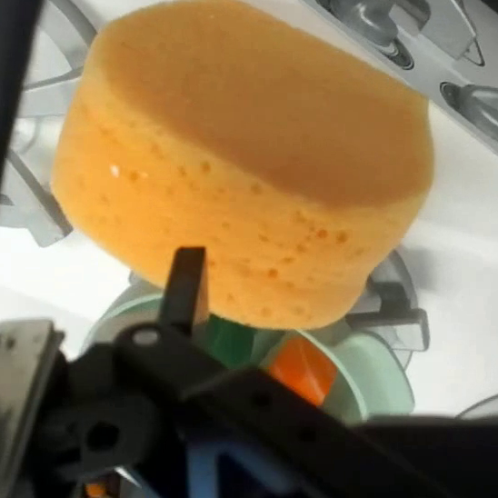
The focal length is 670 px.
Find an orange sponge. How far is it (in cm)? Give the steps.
Pixel: (236, 148)
Edges: (79, 82), (399, 242)
Apparent size = √((399 - 79)² + (242 - 82)²) = 358 px
Actual size ≈ 10.9 cm
Distance from the camera = focal length · actual size / apparent size = 670 · 10.9 / 358 = 20.4 cm
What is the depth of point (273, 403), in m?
0.090
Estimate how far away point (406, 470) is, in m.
0.075
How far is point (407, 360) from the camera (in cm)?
31.7
